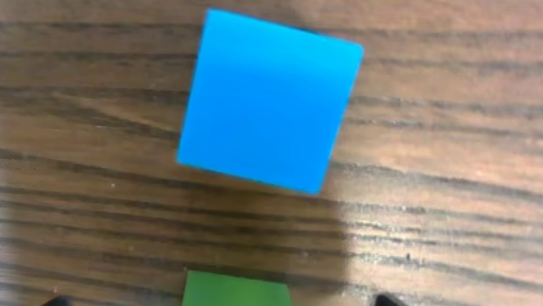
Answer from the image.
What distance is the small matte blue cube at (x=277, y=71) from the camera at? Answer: Along the camera's viewing axis, the small matte blue cube at (x=277, y=71) is 2.8 inches out.
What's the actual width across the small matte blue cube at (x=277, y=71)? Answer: The true width of the small matte blue cube at (x=277, y=71) is 1.0 inches.
